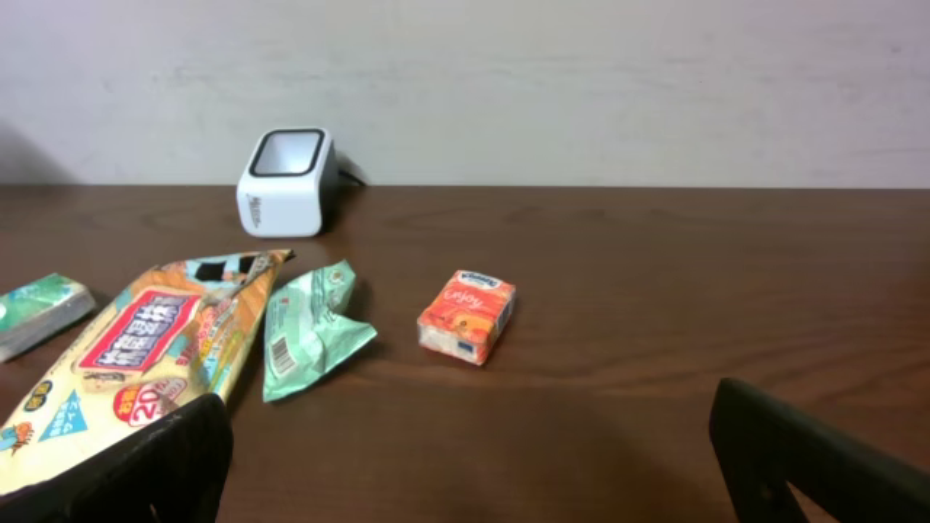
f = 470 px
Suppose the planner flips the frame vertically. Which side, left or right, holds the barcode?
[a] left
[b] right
a

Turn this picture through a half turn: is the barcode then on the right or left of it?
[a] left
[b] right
b

